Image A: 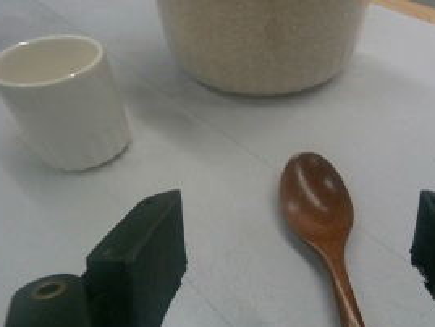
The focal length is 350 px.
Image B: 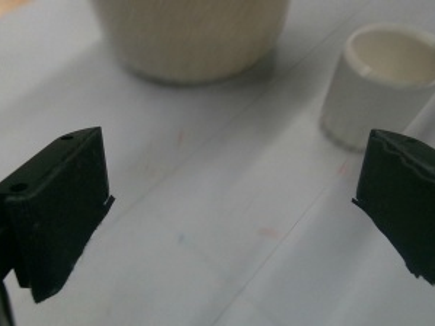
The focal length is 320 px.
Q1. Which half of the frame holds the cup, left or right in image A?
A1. Left.

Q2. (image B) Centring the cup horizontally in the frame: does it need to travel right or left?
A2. Left.

